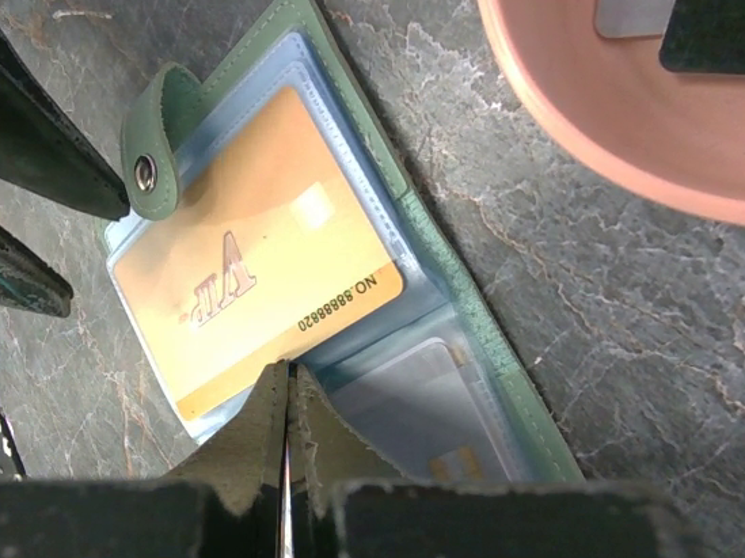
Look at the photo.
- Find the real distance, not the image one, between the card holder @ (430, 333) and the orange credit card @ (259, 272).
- Approx. 45 millimetres
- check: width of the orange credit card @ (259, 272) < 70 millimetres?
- Yes
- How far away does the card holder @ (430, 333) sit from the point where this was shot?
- Approx. 125 millimetres
